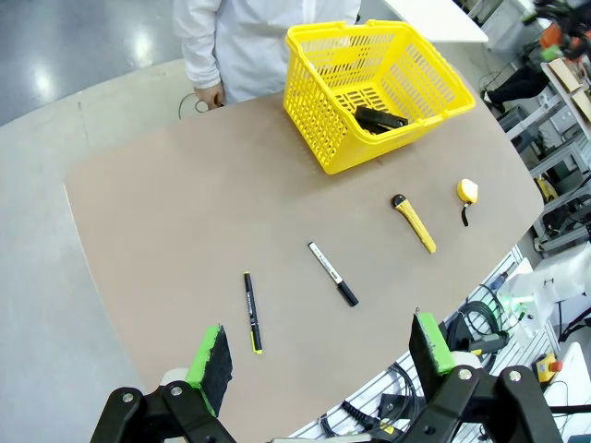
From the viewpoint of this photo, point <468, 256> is 699 mm away.
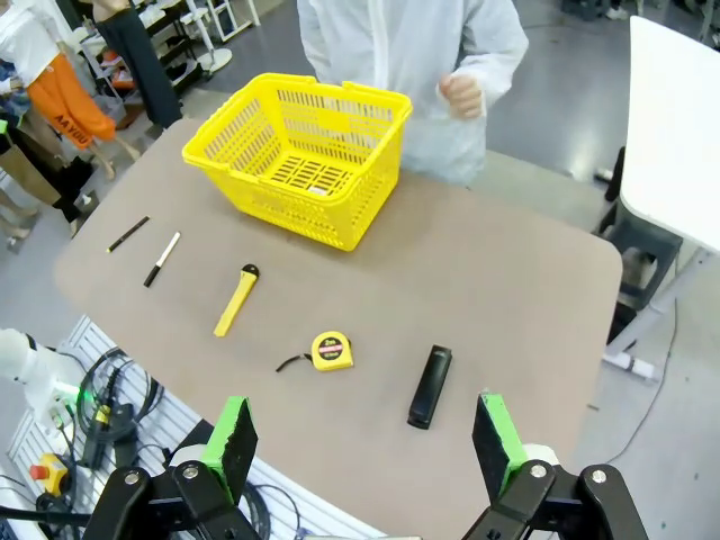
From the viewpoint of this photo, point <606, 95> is 2218 mm away.
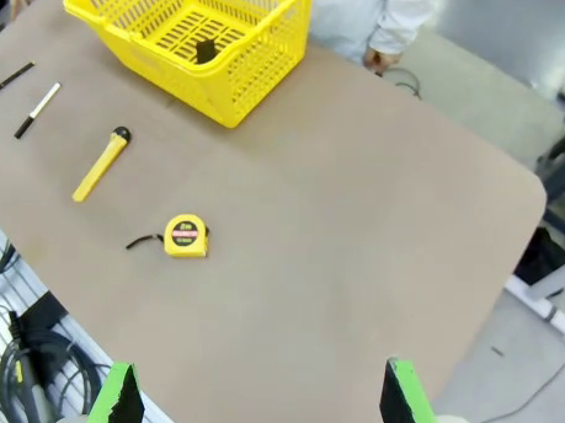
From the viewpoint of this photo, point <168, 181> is 665 mm away.
